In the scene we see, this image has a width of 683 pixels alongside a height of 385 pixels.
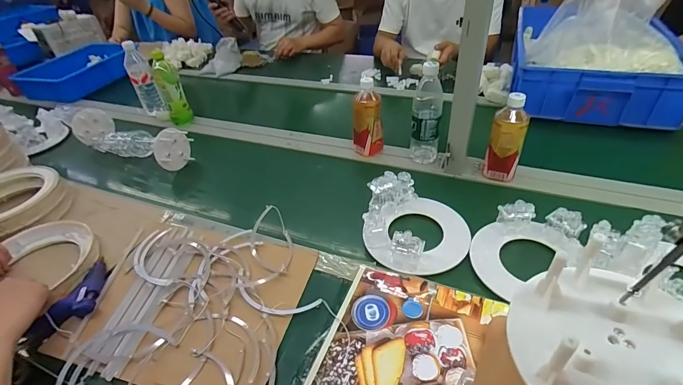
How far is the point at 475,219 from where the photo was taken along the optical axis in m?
0.81

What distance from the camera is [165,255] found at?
2.128ft

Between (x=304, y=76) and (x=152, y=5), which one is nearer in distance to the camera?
(x=304, y=76)

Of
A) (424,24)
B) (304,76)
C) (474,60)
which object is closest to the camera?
(474,60)

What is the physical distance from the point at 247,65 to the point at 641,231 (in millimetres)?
1370

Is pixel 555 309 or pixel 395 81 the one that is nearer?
pixel 555 309

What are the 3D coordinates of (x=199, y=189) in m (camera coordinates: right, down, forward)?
(-0.370, -0.007, 0.914)

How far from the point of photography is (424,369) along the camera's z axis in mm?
468

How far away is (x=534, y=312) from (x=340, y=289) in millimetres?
406

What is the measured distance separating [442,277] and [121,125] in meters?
1.06

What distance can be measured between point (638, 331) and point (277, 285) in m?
0.49

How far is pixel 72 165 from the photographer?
1.06 metres

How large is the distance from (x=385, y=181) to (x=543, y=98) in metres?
0.54

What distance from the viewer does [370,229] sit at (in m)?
0.63

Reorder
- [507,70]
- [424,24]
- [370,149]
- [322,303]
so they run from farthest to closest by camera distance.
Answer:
[424,24] > [507,70] > [370,149] > [322,303]

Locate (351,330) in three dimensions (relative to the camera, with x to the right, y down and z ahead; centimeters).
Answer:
(1.4, 20.3, 51.8)

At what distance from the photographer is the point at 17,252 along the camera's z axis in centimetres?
66.9

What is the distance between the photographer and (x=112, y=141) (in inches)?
35.89

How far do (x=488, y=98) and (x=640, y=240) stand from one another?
653mm

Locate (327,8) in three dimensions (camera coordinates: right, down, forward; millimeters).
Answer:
(-64, -822, 1563)

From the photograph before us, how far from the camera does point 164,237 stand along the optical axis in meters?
0.69

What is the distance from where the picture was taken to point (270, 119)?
1.79 m
